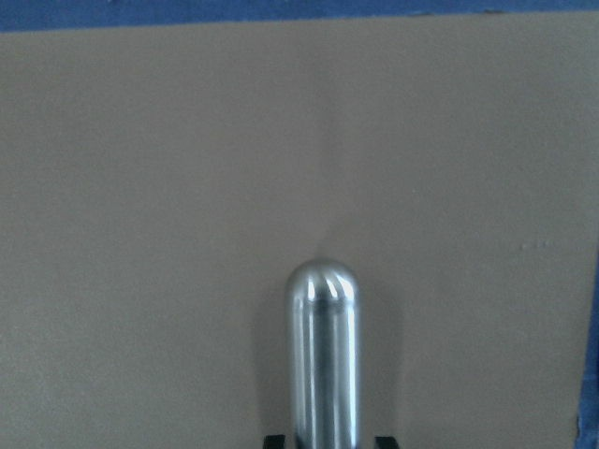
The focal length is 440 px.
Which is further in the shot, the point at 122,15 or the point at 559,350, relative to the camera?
the point at 559,350

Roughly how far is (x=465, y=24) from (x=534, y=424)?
0.15 meters

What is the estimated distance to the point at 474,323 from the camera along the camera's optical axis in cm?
16.3

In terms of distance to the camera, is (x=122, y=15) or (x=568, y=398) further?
(x=568, y=398)

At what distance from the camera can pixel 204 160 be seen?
0.485 feet

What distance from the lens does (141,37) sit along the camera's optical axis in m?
0.14

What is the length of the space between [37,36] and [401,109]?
0.12 metres

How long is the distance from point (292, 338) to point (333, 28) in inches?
4.16

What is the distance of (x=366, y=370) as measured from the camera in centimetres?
16.6

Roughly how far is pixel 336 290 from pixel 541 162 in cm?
8.3

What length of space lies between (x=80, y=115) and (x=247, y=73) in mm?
57

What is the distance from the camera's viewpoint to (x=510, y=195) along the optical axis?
0.15 metres

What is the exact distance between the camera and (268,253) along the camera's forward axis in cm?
15.5

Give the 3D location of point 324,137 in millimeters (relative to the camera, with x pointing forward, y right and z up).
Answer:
(147, 8, 30)

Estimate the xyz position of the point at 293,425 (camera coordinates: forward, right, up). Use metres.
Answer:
(0.165, -0.002, -0.075)

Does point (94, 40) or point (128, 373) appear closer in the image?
point (94, 40)

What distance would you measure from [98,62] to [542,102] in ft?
0.48

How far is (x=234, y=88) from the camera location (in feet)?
0.47

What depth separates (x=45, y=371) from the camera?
0.538ft

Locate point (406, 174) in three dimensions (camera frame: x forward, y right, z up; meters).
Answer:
(0.150, 0.037, 0.018)

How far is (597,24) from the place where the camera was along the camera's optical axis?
14.0cm
